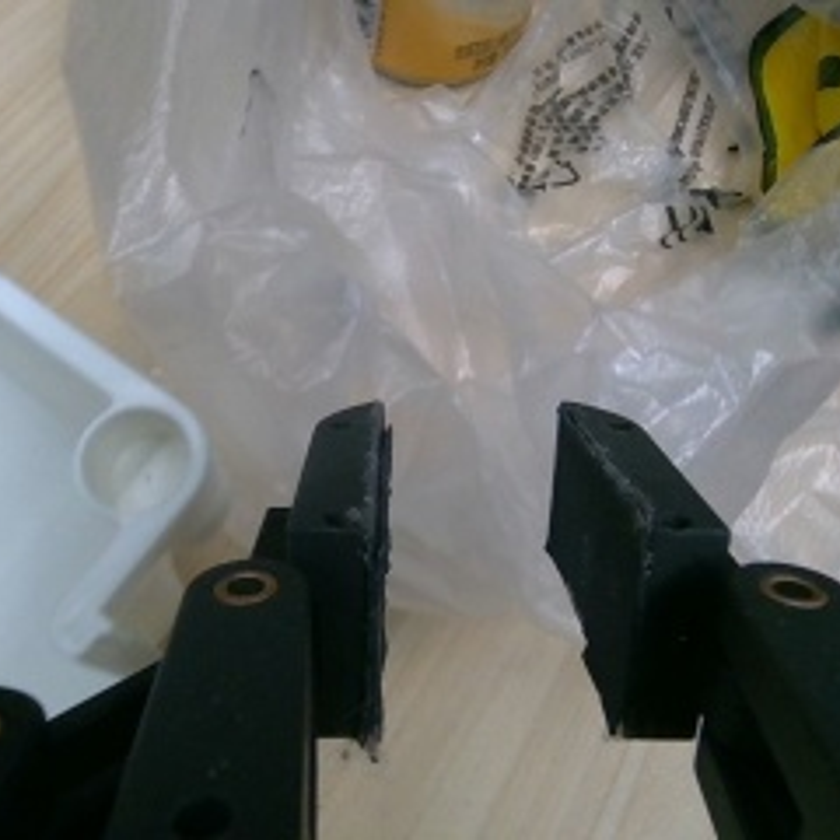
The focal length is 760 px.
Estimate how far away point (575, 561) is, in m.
0.096
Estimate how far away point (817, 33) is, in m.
0.226
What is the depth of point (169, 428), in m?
0.115
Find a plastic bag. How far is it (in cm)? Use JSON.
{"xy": [666, 236], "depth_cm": 21.3}
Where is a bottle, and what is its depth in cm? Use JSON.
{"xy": [439, 40], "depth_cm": 21.3}
